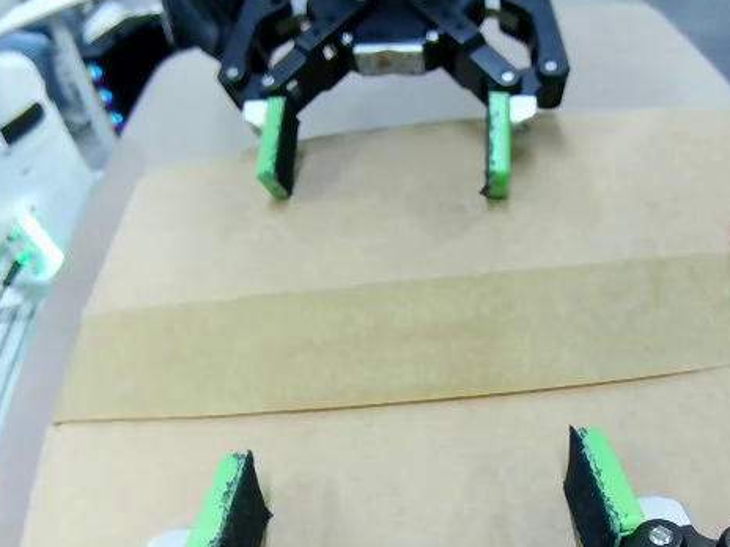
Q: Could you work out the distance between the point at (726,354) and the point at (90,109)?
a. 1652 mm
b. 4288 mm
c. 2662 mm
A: a
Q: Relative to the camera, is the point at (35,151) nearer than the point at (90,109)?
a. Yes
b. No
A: a
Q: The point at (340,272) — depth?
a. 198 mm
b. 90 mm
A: a
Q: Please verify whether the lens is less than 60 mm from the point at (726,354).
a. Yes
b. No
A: b
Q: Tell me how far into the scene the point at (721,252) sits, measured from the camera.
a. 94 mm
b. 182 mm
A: b
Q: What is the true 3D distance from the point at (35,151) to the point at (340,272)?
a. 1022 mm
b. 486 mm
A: b
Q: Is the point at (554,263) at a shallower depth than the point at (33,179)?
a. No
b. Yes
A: b
